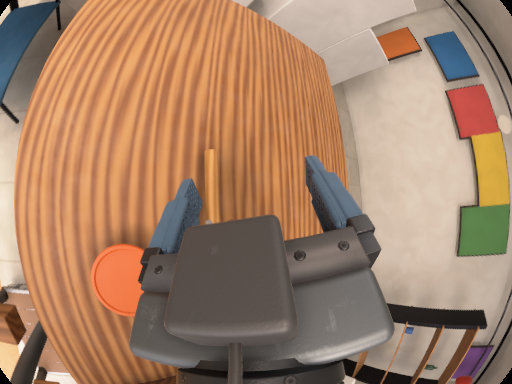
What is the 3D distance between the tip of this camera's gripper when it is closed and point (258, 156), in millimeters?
253

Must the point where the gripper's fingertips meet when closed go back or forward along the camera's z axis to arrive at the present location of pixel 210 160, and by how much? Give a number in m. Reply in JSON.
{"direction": "forward", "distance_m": 0.148}

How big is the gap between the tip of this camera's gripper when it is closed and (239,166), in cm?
21.6

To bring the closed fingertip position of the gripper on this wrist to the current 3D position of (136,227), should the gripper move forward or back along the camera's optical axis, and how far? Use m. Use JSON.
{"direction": "forward", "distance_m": 0.083}

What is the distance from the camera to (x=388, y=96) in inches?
87.86

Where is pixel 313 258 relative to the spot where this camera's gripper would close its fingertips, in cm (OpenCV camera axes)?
(2.6, 3.4, -9.4)

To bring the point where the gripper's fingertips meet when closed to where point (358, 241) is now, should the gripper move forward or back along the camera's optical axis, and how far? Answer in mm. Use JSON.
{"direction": "back", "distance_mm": 93}

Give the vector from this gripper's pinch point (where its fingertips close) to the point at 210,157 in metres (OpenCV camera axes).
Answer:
(-0.072, -0.048, 0.148)

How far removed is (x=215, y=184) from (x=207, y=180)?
1.5 centimetres

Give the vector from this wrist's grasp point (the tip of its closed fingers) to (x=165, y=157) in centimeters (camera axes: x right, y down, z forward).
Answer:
(-14.3, -4.7, 12.0)

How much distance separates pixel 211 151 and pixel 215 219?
0.376ft

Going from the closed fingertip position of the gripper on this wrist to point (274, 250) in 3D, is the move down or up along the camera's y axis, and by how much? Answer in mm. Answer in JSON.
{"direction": "down", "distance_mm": 24}

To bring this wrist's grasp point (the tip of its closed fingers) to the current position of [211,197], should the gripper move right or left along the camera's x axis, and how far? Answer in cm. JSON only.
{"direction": "left", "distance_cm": 6.8}

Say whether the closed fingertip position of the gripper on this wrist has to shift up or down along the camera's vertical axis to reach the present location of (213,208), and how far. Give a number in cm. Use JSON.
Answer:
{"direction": "down", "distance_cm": 3.7}

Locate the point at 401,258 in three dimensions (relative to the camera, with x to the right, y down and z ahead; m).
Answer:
(2.262, 1.034, 2.166)

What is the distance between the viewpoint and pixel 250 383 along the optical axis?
29 mm

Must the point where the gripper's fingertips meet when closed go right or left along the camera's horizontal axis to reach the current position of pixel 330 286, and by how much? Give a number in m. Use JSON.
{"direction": "right", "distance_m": 0.030}

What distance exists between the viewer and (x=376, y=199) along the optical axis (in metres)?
2.565

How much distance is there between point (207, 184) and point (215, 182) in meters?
0.014

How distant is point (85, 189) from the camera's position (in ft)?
0.632
